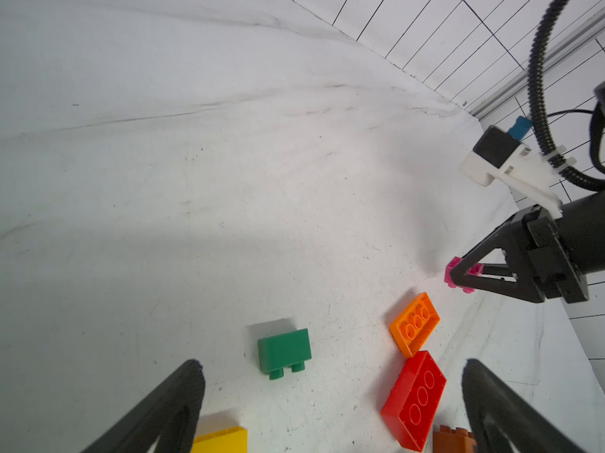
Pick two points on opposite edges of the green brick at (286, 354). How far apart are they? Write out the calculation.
Real size ~ 3.4 cm
Edges: (259, 361), (310, 349)
Size in the image = sqrt((310 - 259)**2 + (361 - 349)**2) = 52 px
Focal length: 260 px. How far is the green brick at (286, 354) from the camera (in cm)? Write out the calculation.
Distance = focal length * real size / size in the image = 260 * 3.4 / 52 = 17.0 cm
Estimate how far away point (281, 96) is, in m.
0.279
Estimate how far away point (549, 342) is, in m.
0.445
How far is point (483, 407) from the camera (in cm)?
7.9
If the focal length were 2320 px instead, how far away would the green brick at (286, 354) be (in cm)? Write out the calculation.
Distance = focal length * real size / size in the image = 2320 * 3.4 / 52 = 151.7 cm
